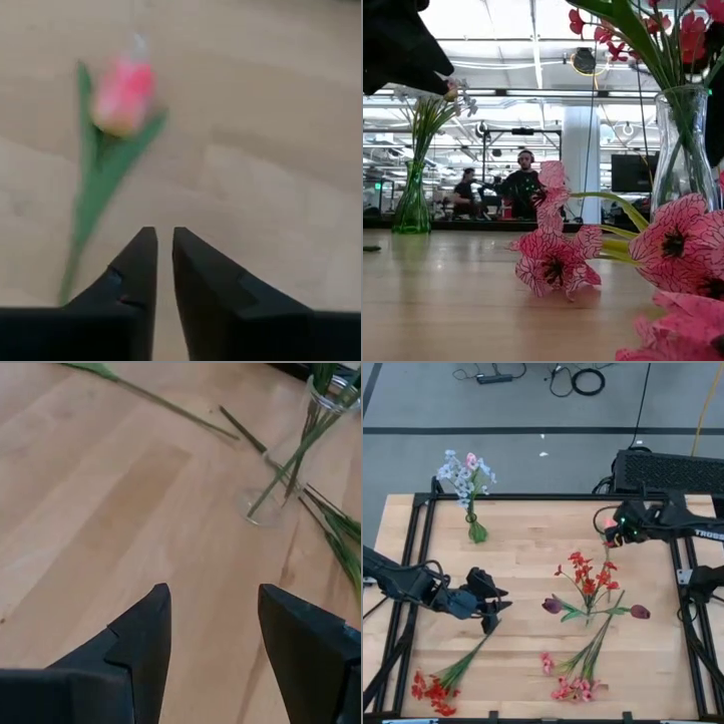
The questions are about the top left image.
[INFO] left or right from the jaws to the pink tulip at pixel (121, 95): left
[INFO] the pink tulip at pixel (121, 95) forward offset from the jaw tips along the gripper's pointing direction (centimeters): 9.1
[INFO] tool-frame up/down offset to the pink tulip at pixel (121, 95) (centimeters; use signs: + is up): +3.7
